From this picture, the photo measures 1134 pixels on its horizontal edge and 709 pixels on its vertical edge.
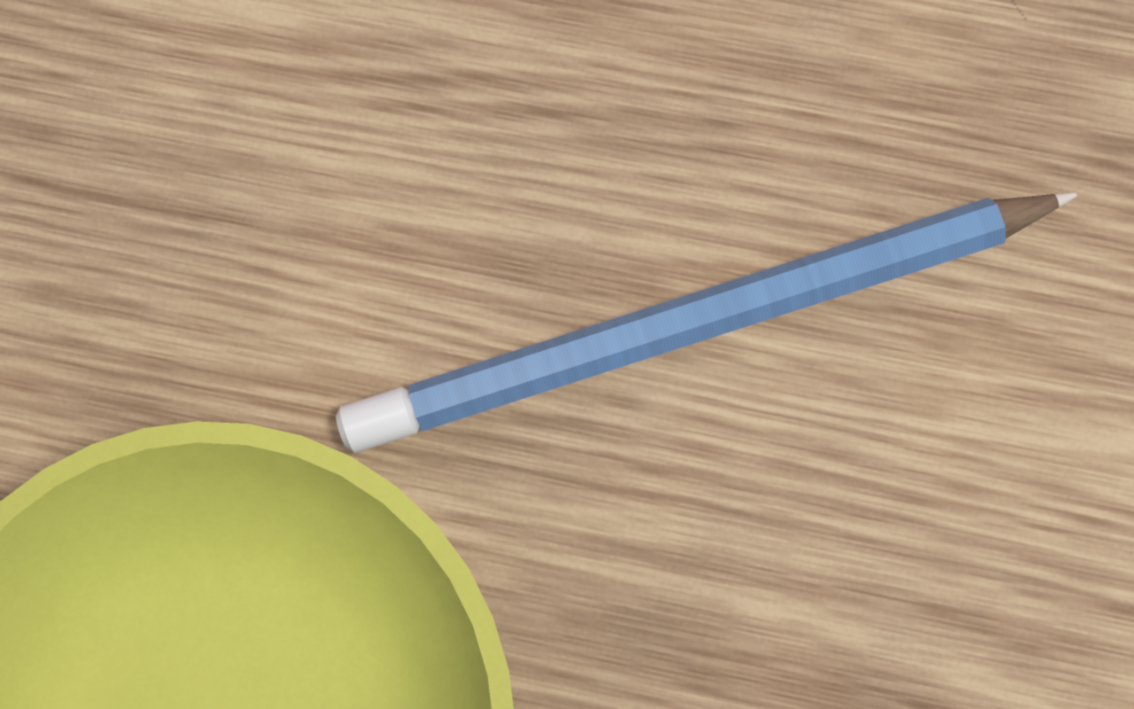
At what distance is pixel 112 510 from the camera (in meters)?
0.248

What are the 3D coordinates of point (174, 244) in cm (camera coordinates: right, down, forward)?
(-6.2, -1.7, 26.9)

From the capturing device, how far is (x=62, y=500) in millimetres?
243

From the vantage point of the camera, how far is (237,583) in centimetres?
25.7

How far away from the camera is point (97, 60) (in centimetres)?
27.3

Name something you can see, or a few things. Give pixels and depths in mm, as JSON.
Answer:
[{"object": "pencil", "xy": [688, 319], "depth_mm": 256}]

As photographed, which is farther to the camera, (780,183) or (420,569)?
(780,183)

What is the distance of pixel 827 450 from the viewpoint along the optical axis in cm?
25.9

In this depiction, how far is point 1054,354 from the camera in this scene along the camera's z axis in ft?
0.851

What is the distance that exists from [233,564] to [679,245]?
84 millimetres

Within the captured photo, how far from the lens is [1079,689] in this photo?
25.3 centimetres

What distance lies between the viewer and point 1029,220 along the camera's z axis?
0.257m

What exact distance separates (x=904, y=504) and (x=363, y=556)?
0.268ft

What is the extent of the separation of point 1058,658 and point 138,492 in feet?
0.453

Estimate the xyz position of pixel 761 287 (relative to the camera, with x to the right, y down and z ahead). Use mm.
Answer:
(29, -10, 256)

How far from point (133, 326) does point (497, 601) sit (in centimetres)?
7.2
